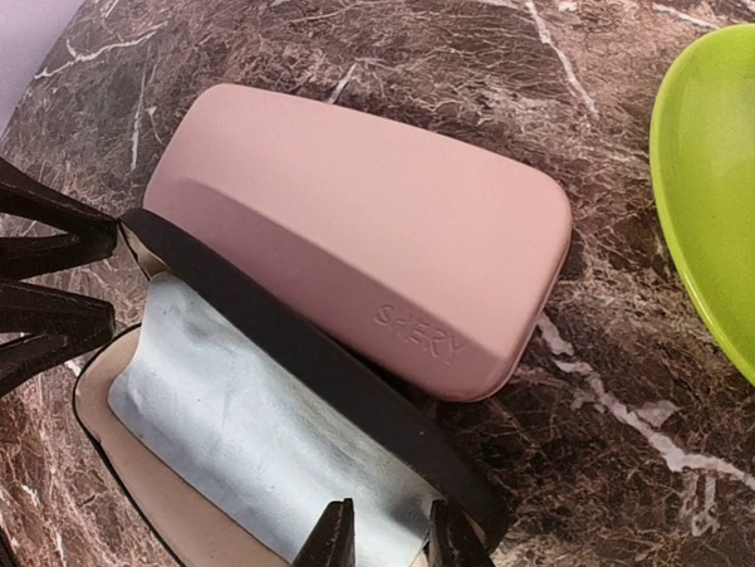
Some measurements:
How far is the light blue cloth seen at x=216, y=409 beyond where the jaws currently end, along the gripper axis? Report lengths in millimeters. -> 49 mm.
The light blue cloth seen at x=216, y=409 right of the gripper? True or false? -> False.
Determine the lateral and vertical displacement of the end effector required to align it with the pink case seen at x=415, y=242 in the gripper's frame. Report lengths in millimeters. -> Right 6 mm, then up 51 mm.
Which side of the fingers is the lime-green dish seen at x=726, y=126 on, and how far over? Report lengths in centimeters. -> Right 12.1 cm.
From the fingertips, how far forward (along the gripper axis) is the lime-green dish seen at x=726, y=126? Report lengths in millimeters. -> 69 mm.
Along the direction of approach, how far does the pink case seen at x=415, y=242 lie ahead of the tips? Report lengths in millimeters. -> 50 mm.
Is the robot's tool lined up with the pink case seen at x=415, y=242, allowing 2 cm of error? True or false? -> False.
